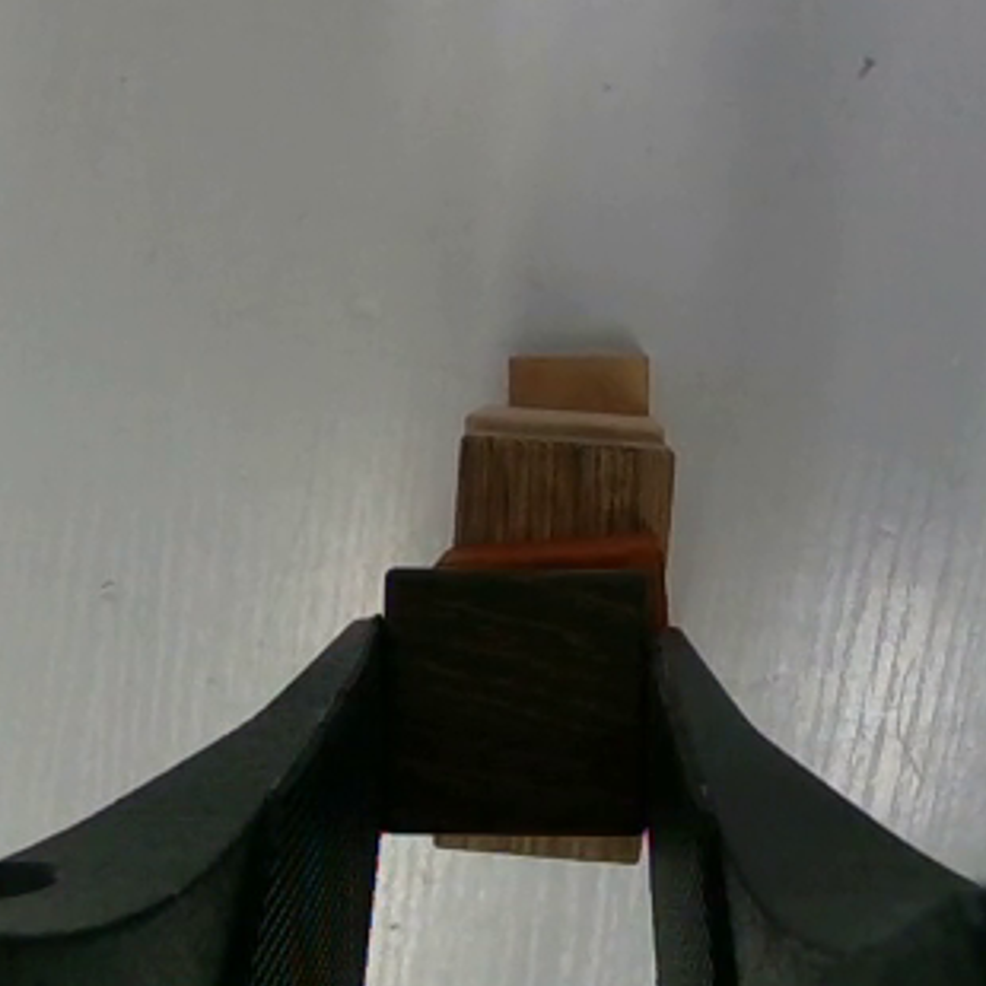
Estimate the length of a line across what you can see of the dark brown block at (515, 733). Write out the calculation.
Physical size ≈ 2.9 cm
Opposite edges: (514, 839), (518, 575)
Apparent size = √((518 - 514)² + (839 - 575)²) = 264 px
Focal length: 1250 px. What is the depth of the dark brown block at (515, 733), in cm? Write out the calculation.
Depth = focal length × physical size / apparent size = 1250 × 2.9 / 264 = 13.7 cm
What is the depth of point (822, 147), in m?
0.221
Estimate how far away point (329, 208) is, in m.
0.224
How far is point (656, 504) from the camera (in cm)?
16.9
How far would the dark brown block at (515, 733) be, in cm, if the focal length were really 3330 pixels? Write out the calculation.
Depth = focal length × physical size / apparent size = 3330 × 2.9 / 264 = 36.6 cm
